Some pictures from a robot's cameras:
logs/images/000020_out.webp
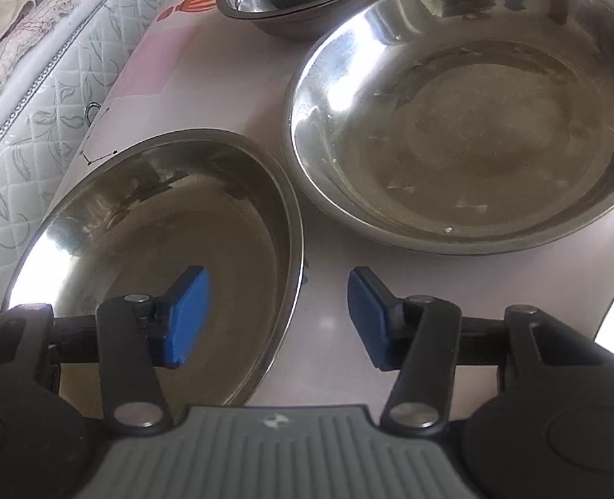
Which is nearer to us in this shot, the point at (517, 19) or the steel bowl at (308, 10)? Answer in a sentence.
It's the point at (517, 19).

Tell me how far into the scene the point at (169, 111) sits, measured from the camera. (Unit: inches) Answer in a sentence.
It's 13 in away.

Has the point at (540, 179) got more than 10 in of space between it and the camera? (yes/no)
No.

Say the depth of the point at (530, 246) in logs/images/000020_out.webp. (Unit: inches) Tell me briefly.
Depth: 6 in.

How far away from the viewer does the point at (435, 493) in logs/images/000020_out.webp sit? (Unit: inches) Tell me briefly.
Around 2 in.

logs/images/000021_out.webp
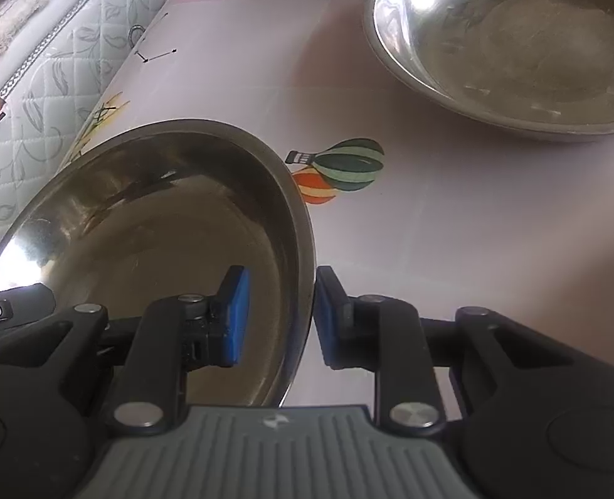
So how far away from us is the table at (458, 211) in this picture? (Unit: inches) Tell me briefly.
Around 7 in.

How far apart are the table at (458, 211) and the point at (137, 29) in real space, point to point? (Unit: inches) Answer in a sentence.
It comes to 26 in.

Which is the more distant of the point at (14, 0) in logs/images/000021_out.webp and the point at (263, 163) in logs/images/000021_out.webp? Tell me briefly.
The point at (14, 0) in logs/images/000021_out.webp, by depth.

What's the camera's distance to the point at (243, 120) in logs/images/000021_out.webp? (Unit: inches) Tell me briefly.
Maybe 10 in.

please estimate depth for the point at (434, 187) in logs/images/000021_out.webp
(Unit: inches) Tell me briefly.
8 in from the camera.

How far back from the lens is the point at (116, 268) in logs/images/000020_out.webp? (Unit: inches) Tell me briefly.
About 9 in.

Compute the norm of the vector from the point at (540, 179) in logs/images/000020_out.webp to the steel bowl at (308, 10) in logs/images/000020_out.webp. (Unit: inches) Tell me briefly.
About 7 in, straight-line.

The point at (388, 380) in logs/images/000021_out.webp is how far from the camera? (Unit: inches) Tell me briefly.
3 in or so.

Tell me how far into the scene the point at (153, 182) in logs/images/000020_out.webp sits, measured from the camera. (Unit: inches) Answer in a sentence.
That's 9 in.

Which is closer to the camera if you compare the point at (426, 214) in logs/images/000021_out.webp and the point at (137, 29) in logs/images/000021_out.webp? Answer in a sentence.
The point at (426, 214) in logs/images/000021_out.webp is the nearer one.

